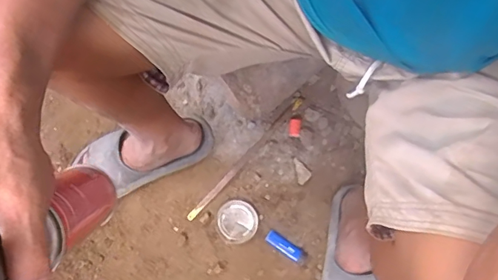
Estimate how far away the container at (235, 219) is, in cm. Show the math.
Edge pixels: (237, 199), (237, 244)
Real size ≈ 8.1 cm
Apparent size = 244 − 199 = 45 px
Focal length ≈ 470 px
Depth = focal length × real size ÷ apparent size = 470 × 8.1 ÷ 45 = 84.6 cm
